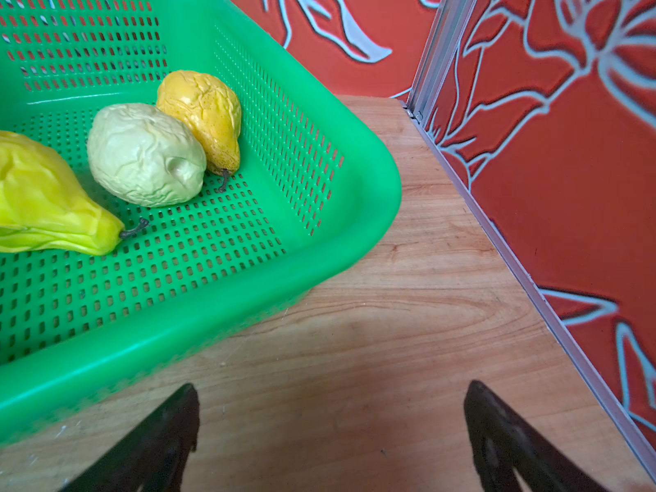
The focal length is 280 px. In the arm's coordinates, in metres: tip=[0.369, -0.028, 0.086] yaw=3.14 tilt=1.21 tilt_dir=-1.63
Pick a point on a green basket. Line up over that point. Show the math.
Green basket: pixel (66, 323)
Going straight down, the gripper lands at: (313, 438)
Error right in the picture ≈ -0.146 m
Error up in the picture ≈ 0.047 m
Picture right, in the arm's axes = (cos(yaw), sin(yaw)) = (cos(3.14), sin(3.14)) = (-1.000, 0.002)
Picture up, in the arm's axes = (-sin(yaw), cos(yaw)) = (-0.002, -1.000)
Move = error right × picture right + error up × picture up = -0.146 × (-1.000, 0.002) + 0.047 × (-0.002, -1.000) = (0.146, -0.047) m
New position = tip + move = (0.369, -0.028) + (0.146, -0.047) = (0.515, -0.075) m
Length of the move = √(0.146² + (-0.047)²) = 0.153 m
Lined up to begin with (within 0.02 m)? 0.153 ≥ 0.02, so no
